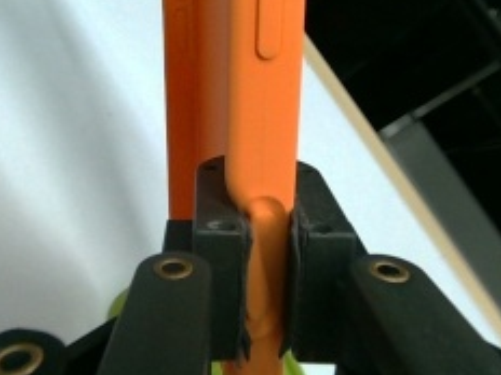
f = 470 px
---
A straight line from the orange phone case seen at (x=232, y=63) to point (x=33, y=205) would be 122 millimeters long.
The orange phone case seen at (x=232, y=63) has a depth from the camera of 72 millimeters.
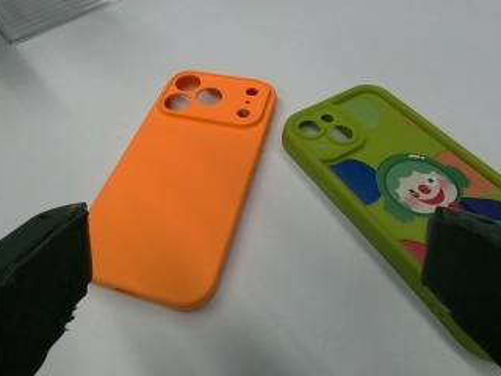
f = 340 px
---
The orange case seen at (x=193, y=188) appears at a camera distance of 178 millimeters.
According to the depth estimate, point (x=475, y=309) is 79 millimeters from the camera.
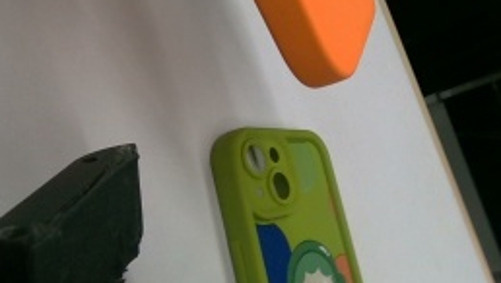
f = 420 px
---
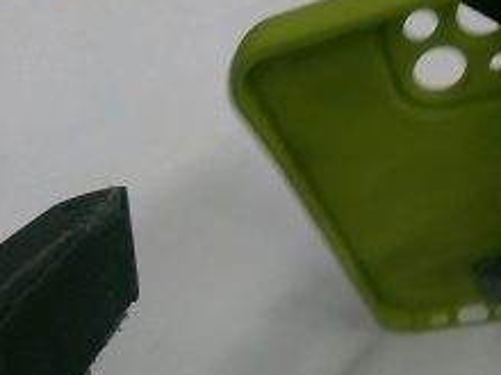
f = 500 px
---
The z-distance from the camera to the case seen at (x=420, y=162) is 129 millimeters.
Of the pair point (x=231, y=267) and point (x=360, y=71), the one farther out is point (x=231, y=267).
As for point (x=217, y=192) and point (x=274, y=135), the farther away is point (x=217, y=192).
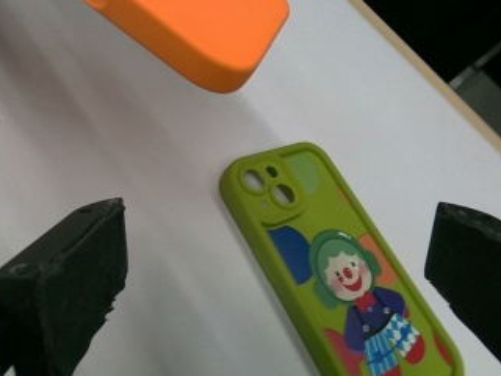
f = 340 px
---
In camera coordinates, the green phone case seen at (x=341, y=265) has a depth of 176 millimeters.
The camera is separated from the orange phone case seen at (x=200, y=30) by 97 millimeters.
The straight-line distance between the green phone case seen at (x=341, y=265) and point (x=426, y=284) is 71 millimeters.
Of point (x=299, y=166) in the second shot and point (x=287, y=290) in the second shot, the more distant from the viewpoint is point (x=299, y=166) in the second shot.
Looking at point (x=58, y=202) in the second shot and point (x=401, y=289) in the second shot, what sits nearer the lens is point (x=401, y=289) in the second shot.
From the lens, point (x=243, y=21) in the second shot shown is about 293 millimeters away.
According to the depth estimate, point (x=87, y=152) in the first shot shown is 193 millimeters from the camera.
